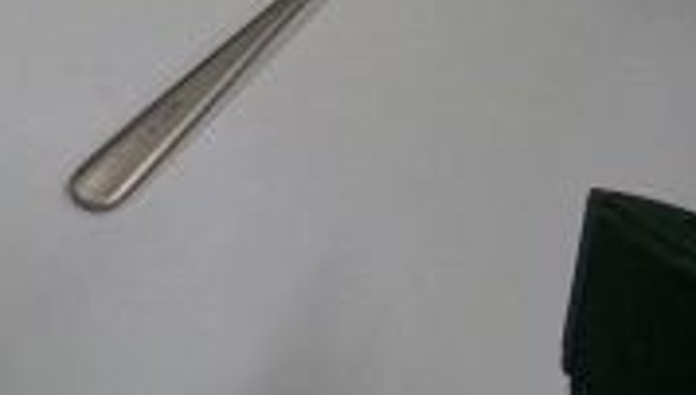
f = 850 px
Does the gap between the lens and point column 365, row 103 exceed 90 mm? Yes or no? yes
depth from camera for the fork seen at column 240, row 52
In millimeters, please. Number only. 233
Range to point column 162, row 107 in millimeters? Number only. 210
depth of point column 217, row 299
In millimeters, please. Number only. 180
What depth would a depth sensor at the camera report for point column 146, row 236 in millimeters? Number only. 185
